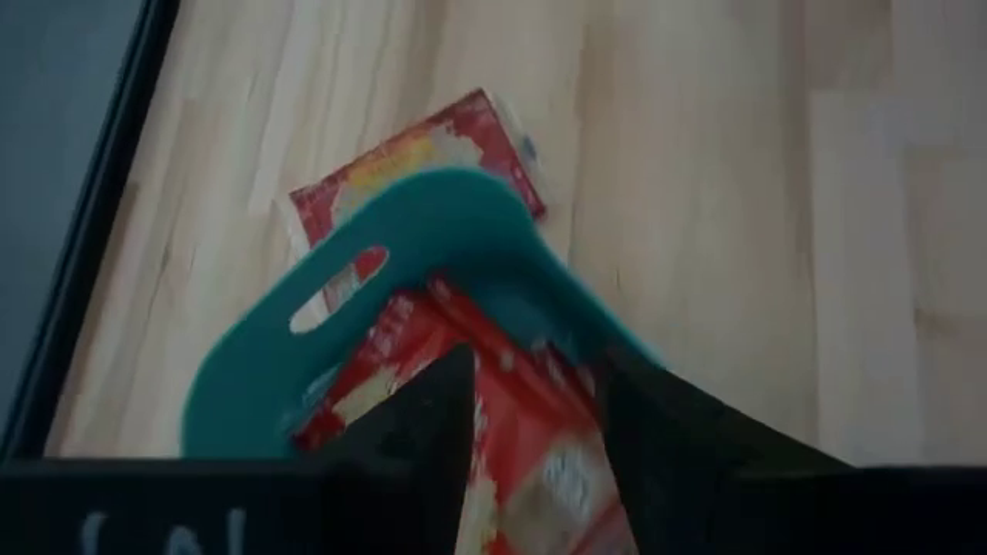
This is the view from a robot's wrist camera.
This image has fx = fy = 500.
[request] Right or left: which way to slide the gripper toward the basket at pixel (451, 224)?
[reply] Left.
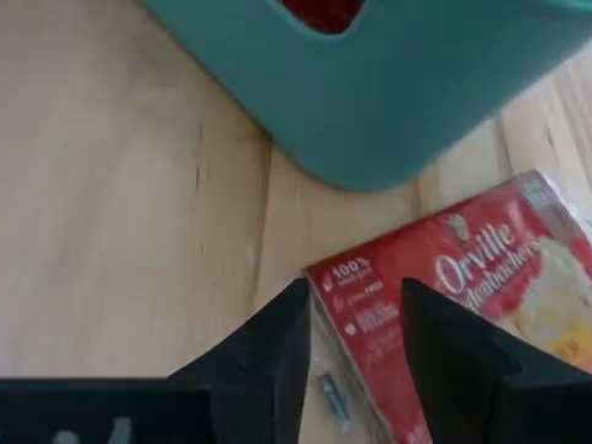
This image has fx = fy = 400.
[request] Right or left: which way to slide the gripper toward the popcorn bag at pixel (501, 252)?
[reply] Right.
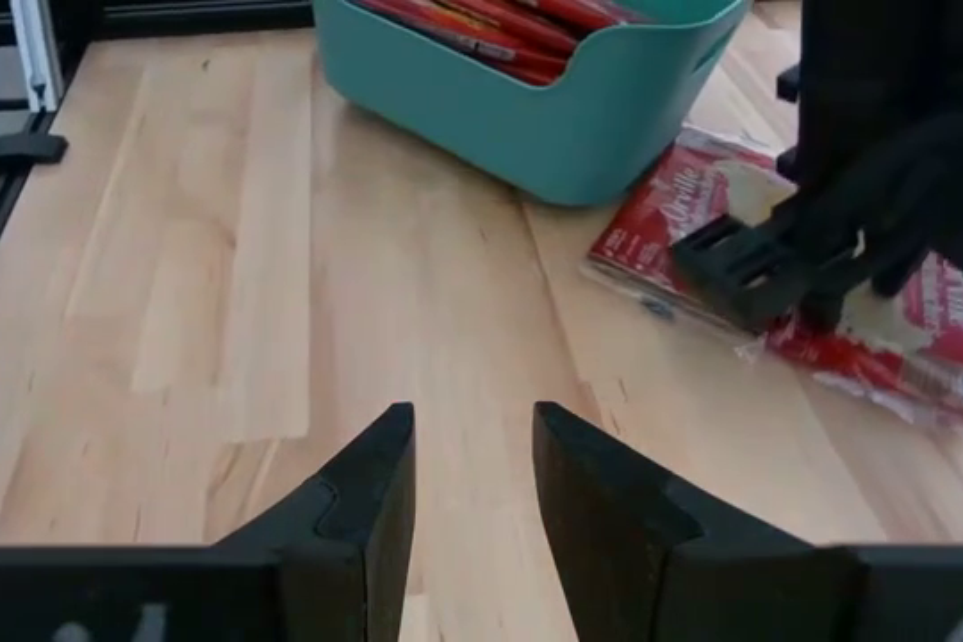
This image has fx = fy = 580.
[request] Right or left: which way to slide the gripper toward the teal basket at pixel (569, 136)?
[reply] Right.
